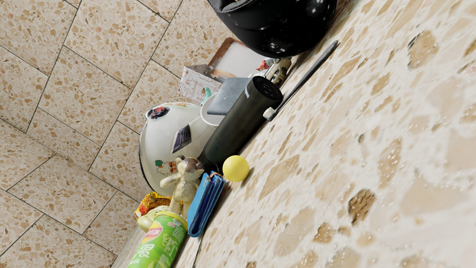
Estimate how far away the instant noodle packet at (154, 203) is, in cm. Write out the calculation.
Opposite edges: (134, 213), (172, 195)
Actual span parallel to the image plane ≈ 11.6 cm
Span in the image = sqrt((172 - 134)^2 + (213 - 195)^2) = 42 px
Focal length ≈ 340 px
Distance = focal length * actual span / span in the image = 340 * 11.6 / 42 = 93.9 cm
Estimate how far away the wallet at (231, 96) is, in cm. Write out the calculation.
Opposite edges: (207, 113), (252, 78)
Actual span parallel to the image plane ≈ 12.6 cm
Span in the image = sqrt((252 - 207)^2 + (113 - 78)^2) = 57 px
Distance = focal length * actual span / span in the image = 340 * 12.6 / 57 = 75.2 cm
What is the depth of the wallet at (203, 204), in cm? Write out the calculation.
Opposite edges: (216, 172), (190, 236)
Actual span parallel to the image plane ≈ 12.3 cm
Span in the image = sqrt((216 - 190)^2 + (236 - 172)^2) = 69 px
Distance = focal length * actual span / span in the image = 340 * 12.3 / 69 = 60.6 cm
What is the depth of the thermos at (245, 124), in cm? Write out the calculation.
Opposite edges: (275, 85), (204, 170)
Actual span parallel to the image plane ≈ 22.1 cm
Span in the image = sqrt((275 - 204)^2 + (170 - 85)^2) = 111 px
Distance = focal length * actual span / span in the image = 340 * 22.1 / 111 = 67.7 cm
